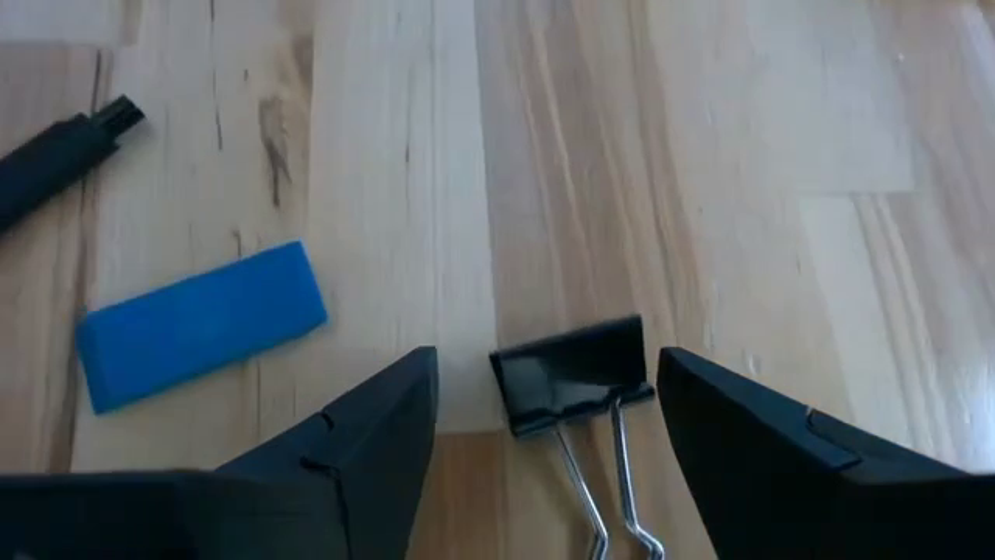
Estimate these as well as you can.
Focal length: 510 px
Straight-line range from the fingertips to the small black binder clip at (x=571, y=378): 0.2 inches.
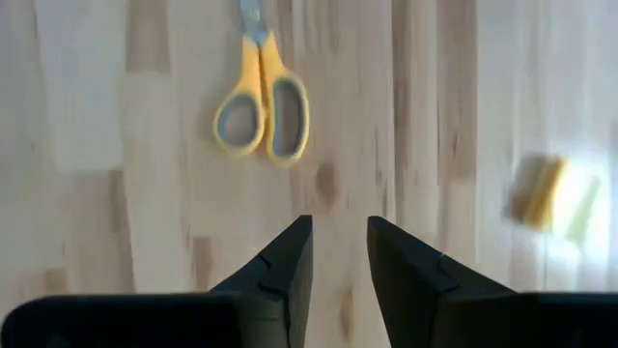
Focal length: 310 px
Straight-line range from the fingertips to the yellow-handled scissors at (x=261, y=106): 6.5 inches.
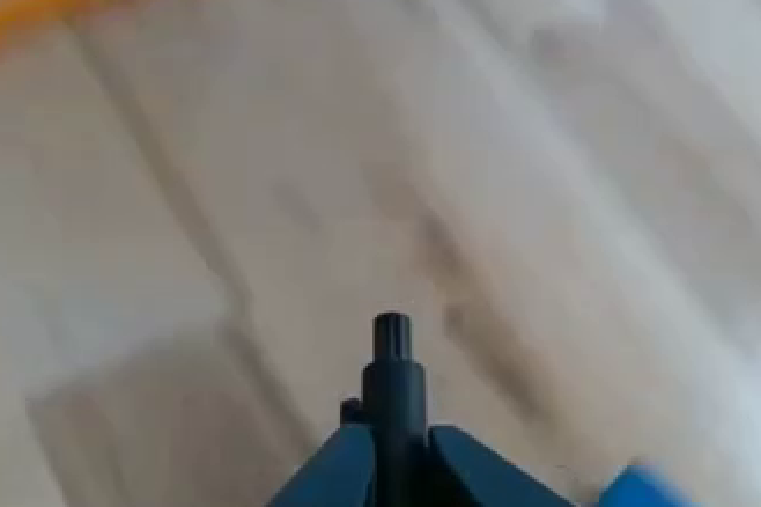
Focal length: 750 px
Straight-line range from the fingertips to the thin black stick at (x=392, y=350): 0.7 inches.
